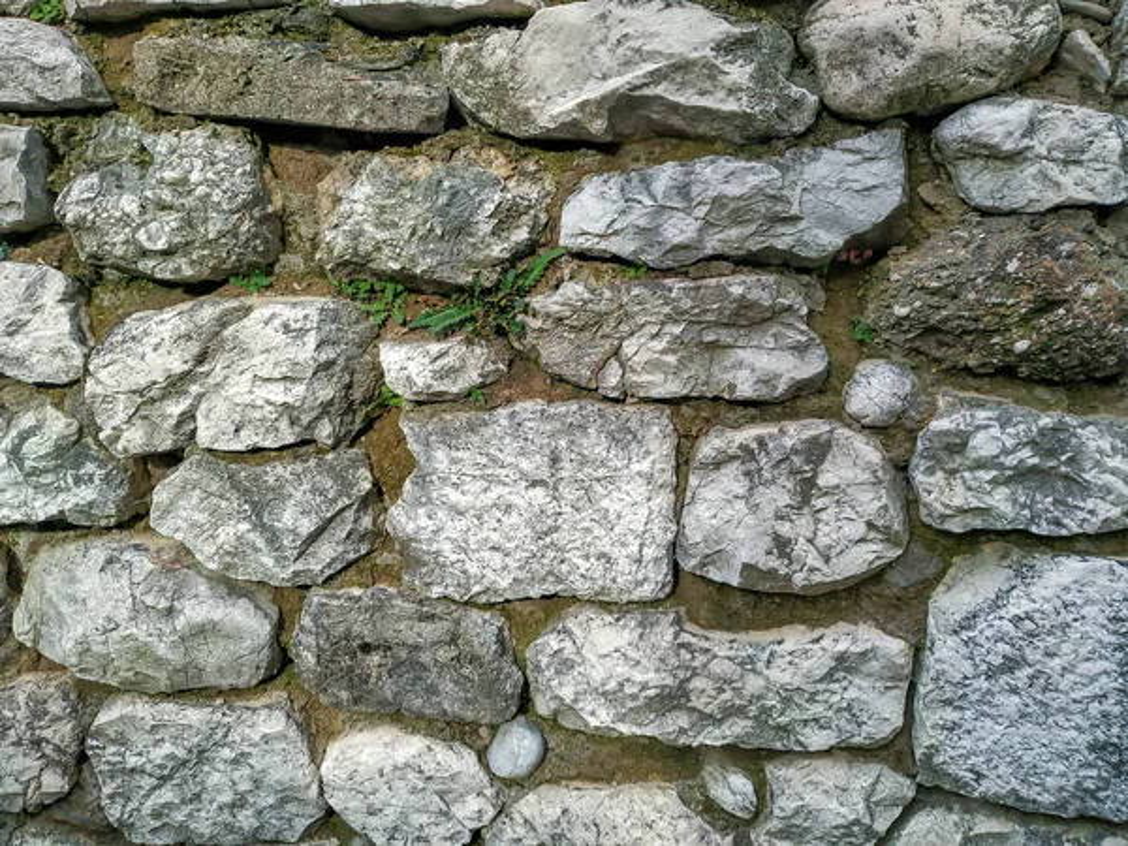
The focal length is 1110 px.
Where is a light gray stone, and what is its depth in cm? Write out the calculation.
Position in the image: (719, 679)
Opposite edges: (527, 668), (903, 694)
Size in pixels = √((903 − 527)² + (694 − 668)²) = 377 px
Actual size ≈ 37.0 cm
Distance = focal length × actual size ÷ size in pixels = 1110 × 37.0 ÷ 377 = 108.9 cm
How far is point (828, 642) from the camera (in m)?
1.07
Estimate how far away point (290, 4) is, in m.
1.15
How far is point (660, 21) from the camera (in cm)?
105.1
